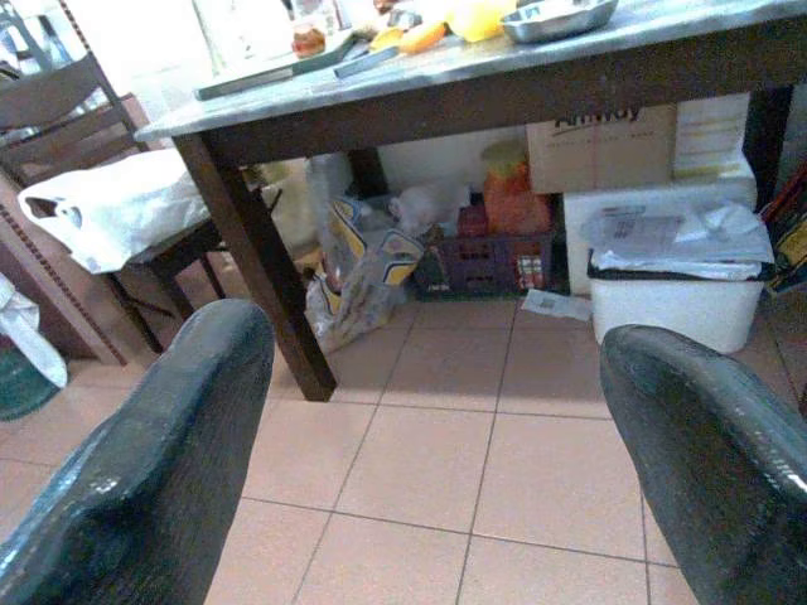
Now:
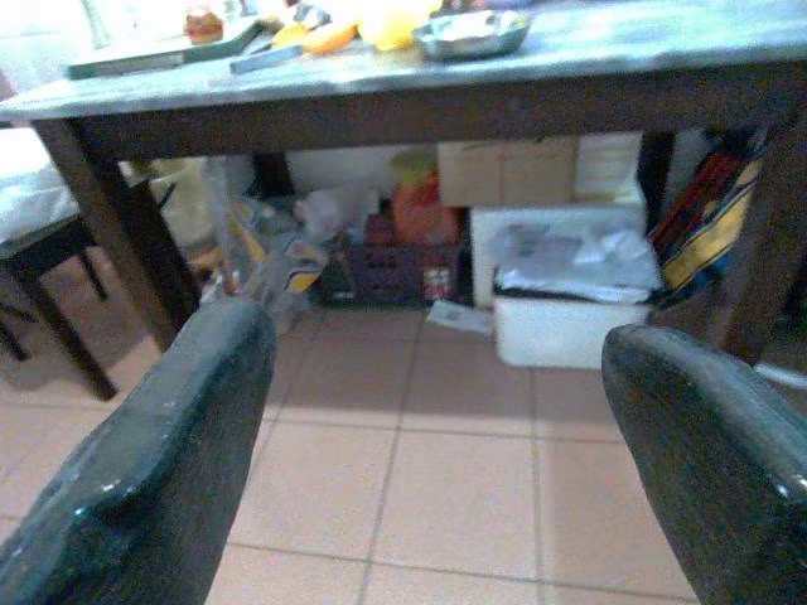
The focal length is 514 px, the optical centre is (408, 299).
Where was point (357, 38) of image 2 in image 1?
[448, 34]
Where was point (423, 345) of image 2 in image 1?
[518, 333]
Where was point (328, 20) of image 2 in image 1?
[419, 21]
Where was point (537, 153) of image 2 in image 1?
[631, 132]
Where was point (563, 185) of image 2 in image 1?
[661, 164]
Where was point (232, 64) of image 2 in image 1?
[336, 70]
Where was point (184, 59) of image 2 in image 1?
[293, 72]
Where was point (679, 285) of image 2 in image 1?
[799, 261]
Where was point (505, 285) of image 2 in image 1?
[600, 266]
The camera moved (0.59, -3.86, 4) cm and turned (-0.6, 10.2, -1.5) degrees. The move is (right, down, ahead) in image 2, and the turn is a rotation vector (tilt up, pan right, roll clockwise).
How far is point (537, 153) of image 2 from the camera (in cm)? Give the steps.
Match in image 1: (631, 132)
Lens distortion: small
Without the rotation = (631, 132) rotated by (0.6, -10.2, 1.5) degrees = (534, 140)
Disparity in y = 140 - 153 = -13 px
Pixels from centre = 140 - 299 = -159 px
Depth = (focal length × move down - pixels from centre × move ahead) / disparity = (514 × (-3.86) - (-159) × 4) / (-13) = (-1984.04 - (-636)) / (-13) = -1348.04 / (-13) = 103.7 cm
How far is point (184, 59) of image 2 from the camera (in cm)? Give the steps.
Match in image 1: (293, 72)
Lens distortion: small
Without the rotation = (293, 72) rotated by (0.6, -10.2, 1.5) degrees = (198, 48)
Disparity in x = 198 - 184 = 14 px
Pixels from centre = 198 - 408 = -210 px
Depth = (focal length × move right - pixels from centre × move ahead) / disparity = (514 × 0.59 - (-210) × 4) / 14 = (303.26 - (-840)) / 14 = 1143.26 / 14 = 81.7 cm
